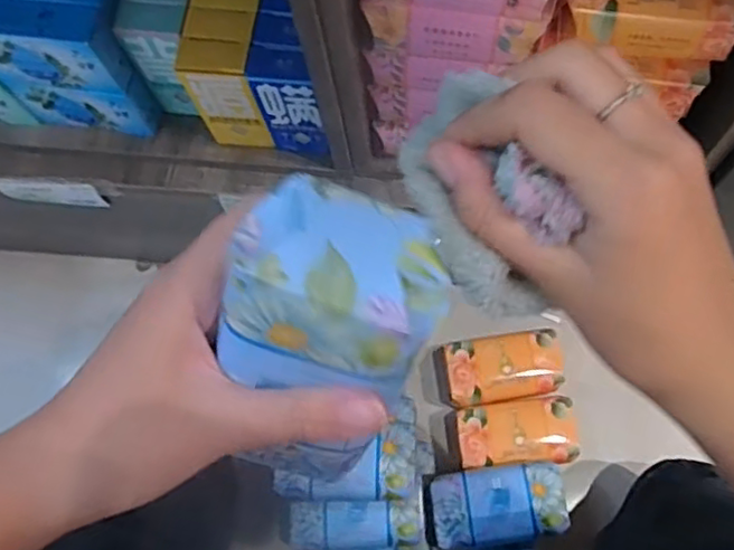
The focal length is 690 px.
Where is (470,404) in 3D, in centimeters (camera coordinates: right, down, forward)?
(11.0, 13.5, 70.8)

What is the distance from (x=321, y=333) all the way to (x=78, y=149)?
0.514 metres

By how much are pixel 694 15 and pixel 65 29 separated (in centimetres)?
44.1

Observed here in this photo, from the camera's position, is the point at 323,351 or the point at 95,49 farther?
the point at 95,49

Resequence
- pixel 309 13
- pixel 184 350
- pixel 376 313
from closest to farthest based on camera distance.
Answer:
pixel 376 313
pixel 184 350
pixel 309 13

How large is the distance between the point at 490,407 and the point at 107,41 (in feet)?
1.566

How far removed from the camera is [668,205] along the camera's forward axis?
18.7cm

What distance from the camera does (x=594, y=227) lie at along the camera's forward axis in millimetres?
199

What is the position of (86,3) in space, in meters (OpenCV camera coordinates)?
(-0.200, -0.197, 0.526)

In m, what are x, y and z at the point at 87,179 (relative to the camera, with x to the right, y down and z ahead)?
(-0.249, -0.086, 0.656)

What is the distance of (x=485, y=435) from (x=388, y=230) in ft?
1.713

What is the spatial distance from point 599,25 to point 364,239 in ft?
1.004

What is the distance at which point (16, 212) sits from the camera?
81.0cm

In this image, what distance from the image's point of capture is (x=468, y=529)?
619 mm

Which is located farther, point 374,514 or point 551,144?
point 374,514

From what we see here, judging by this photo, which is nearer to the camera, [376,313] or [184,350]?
[376,313]

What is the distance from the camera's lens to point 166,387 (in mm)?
232

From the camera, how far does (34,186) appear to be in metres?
0.652

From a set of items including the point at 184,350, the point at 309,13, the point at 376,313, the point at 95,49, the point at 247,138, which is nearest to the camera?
the point at 376,313

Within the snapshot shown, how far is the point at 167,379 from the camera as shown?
0.767ft

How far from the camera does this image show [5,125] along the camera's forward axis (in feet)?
2.146

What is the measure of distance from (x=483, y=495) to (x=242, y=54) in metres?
0.433

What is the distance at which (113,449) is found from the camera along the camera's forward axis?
0.228 metres
